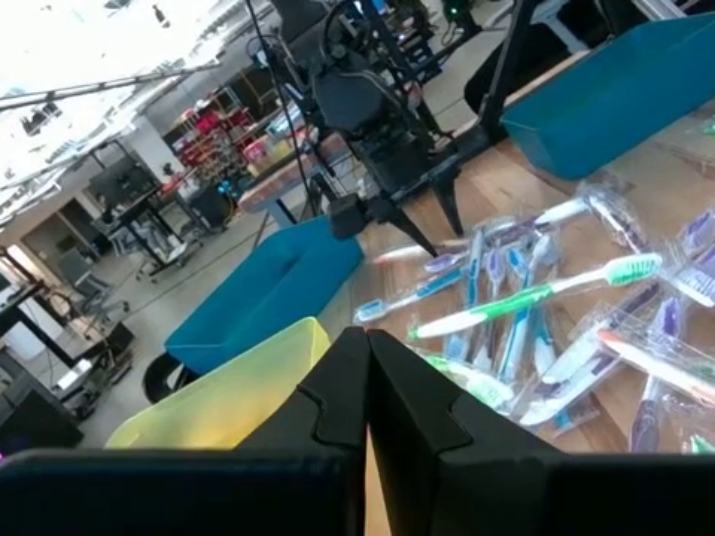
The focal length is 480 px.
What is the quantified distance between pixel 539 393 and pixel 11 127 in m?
5.572

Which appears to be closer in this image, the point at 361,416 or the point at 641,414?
the point at 361,416

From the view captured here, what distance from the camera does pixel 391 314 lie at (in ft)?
1.694

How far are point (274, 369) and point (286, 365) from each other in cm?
1.4

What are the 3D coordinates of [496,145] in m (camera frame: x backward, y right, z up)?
(-0.751, 0.212, 0.188)

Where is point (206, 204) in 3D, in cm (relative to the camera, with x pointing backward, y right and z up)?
(-546.0, -174.5, 72.8)

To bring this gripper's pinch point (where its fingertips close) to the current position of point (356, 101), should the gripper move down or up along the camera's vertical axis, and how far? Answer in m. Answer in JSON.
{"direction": "up", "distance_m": 0.175}

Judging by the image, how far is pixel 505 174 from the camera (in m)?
0.642

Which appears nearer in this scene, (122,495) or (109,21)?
(122,495)

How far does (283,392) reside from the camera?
482mm

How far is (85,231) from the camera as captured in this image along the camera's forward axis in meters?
5.027

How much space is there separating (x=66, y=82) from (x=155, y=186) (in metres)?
1.292

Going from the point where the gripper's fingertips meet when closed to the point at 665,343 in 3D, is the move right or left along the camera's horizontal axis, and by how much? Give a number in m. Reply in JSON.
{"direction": "right", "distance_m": 0.168}

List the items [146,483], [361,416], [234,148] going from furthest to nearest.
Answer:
[234,148] > [361,416] > [146,483]

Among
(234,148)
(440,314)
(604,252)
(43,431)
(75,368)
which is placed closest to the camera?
(604,252)

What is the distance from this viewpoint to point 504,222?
53.2 cm

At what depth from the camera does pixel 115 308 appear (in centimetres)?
507.9

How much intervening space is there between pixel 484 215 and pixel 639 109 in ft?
0.603

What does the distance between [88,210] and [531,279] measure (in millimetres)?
5558

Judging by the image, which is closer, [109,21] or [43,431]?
[43,431]

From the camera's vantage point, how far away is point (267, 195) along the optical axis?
1912mm

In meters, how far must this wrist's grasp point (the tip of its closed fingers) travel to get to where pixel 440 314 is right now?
0.359

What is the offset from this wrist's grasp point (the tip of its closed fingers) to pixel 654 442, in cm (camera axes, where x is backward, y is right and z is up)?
(-13.7, 14.5, -6.8)

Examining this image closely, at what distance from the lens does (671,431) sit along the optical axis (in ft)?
0.817

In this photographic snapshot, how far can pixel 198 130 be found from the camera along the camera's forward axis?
5076mm

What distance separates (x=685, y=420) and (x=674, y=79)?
14.92 inches

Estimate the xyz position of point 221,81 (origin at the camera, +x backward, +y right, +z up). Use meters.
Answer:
(-4.940, -1.423, 1.946)
